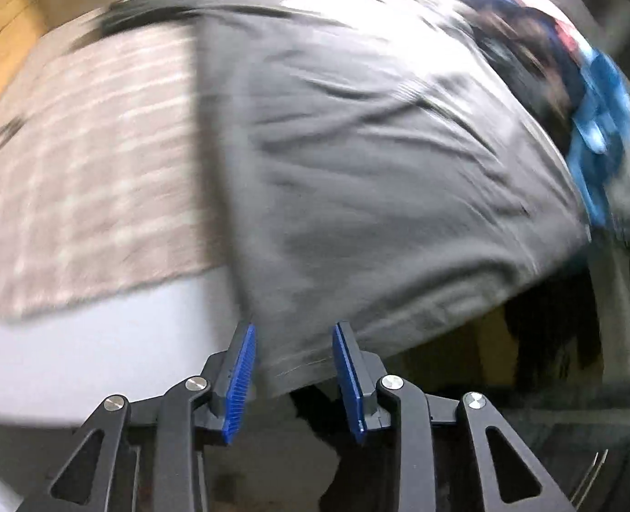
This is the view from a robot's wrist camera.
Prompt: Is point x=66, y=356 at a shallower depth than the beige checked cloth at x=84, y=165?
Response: yes

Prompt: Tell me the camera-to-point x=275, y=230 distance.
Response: 16.8 cm

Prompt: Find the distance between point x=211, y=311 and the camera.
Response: 15.9 cm

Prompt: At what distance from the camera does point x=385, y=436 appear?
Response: 7.0 cm

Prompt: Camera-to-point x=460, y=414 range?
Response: 6.7 cm

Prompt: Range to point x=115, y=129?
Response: 17.4 cm

